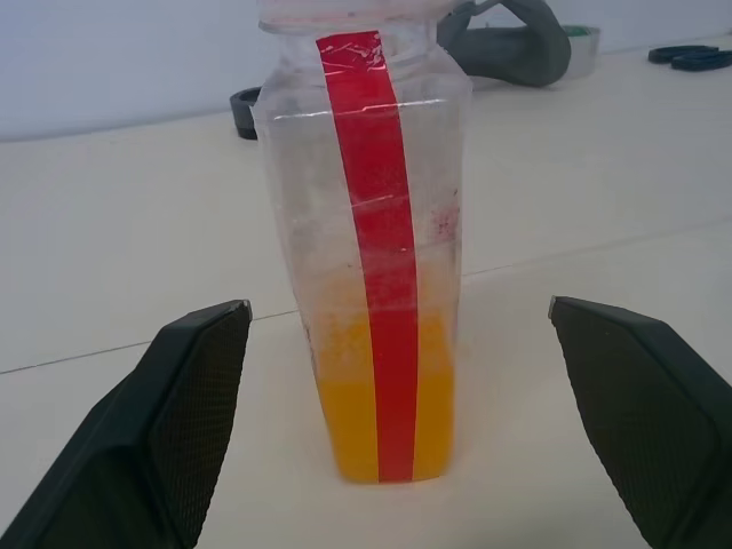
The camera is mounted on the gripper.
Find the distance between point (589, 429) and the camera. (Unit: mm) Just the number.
87
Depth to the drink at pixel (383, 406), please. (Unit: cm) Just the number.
13.4
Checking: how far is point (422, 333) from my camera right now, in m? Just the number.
0.121
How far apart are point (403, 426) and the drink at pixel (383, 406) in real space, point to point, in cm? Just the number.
1.1
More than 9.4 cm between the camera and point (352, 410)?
Yep
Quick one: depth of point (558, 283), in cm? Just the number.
23.8
